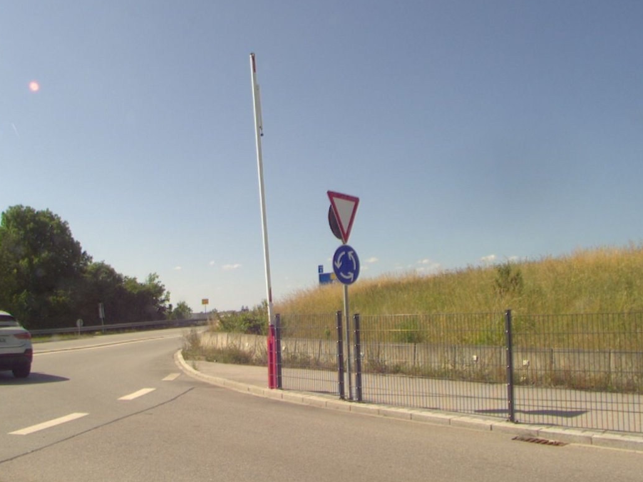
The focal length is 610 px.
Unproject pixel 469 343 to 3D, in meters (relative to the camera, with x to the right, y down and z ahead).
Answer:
(3.49, 2.39, 15.05)

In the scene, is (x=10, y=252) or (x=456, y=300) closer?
(x=456, y=300)

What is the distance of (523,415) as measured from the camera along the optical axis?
28.6ft

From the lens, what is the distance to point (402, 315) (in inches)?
794

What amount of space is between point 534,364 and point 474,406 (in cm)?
364

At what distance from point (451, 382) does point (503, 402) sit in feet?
10.1

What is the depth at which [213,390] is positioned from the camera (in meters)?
11.0

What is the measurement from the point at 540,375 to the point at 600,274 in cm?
968

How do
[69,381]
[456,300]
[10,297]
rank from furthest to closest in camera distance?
[10,297]
[456,300]
[69,381]

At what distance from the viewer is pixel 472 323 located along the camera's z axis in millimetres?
17714

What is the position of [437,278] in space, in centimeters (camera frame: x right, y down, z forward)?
(483, 156, 2671)

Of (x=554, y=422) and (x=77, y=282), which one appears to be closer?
(x=554, y=422)

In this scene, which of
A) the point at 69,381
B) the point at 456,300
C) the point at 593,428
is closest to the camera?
the point at 593,428

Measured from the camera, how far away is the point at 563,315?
55.3 ft

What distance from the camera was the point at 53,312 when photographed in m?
56.9

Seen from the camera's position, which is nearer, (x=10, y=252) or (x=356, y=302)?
(x=356, y=302)

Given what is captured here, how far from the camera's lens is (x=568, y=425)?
7807mm

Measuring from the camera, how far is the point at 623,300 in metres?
16.8

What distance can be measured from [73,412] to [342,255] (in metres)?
4.48

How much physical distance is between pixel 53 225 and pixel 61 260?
374cm

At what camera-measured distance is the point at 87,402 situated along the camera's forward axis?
9324mm

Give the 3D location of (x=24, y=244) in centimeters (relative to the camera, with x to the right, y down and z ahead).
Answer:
(-3087, 19, 6086)

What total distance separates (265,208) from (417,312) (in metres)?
8.42
